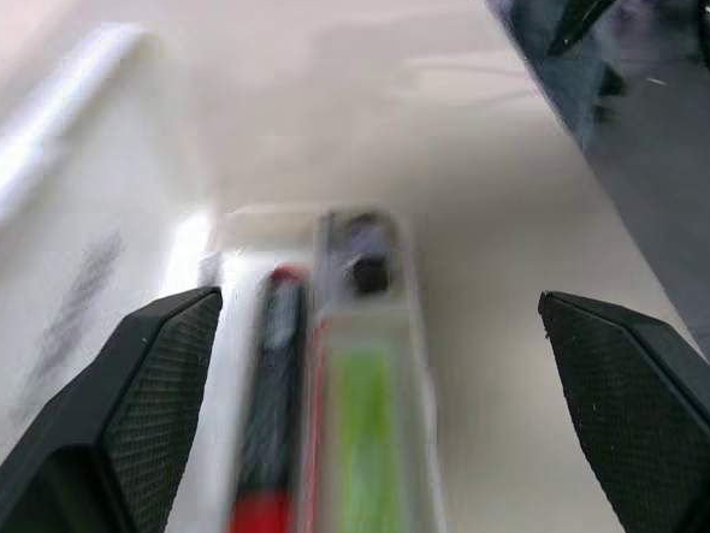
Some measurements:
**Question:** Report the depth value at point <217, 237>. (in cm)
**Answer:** 20.3 cm

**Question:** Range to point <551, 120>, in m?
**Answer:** 0.270 m

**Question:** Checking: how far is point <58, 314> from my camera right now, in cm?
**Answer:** 12.1 cm

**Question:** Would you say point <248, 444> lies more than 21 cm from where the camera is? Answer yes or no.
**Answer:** No

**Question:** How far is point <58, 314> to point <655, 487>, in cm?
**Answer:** 13.3 cm

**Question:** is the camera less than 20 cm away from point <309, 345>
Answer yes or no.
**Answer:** Yes

